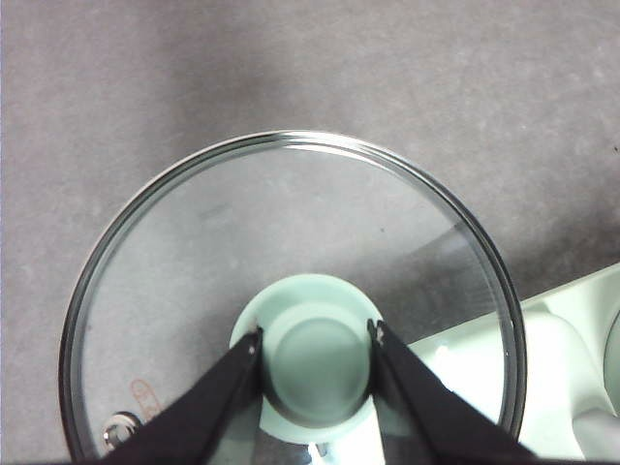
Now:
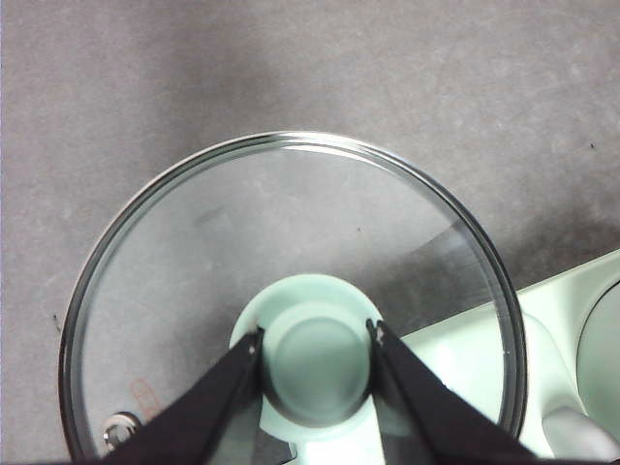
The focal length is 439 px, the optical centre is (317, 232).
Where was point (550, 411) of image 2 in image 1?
[581, 412]
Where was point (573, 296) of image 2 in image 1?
[599, 299]
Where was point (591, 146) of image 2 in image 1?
[614, 149]
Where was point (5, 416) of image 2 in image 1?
[32, 411]
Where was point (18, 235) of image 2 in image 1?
[47, 233]
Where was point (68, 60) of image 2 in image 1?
[96, 60]
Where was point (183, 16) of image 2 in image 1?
[209, 18]
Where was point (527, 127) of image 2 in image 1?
[551, 129]
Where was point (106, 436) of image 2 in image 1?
moved
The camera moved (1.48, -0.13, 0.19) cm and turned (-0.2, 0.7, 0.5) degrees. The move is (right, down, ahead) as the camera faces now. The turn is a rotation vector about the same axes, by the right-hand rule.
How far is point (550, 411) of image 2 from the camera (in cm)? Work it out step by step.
Match in image 1: (581, 412)
Lens distortion: small
Corrected for the turn = (581, 412) rotated by (0.2, -0.7, -0.5) degrees = (575, 407)
Disparity in x = 575 - 550 = 25 px
Pixels from centre = 575 - 317 = 258 px
Depth = (focal length · move right - pixels from centre · move ahead) / disparity = (439 · 1.48 - 258 · 0.19) / 25 = (649.72 - 49.02) / 25 = 600.7 / 25 = 24.0 cm
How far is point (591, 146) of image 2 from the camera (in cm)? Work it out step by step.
Match in image 1: (614, 149)
Lens distortion: small
Corrected for the turn = (614, 149) rotated by (0.2, -0.7, -0.5) degrees = (606, 146)
Disparity in x = 606 - 591 = 15 px
Pixels from centre = 606 - 317 = 289 px
Depth = (focal length · move right - pixels from centre · move ahead) / disparity = (439 · 1.48 - 289 · 0.19) / 15 = (649.72 - 54.91) / 15 = 594.81 / 15 = 39.7 cm
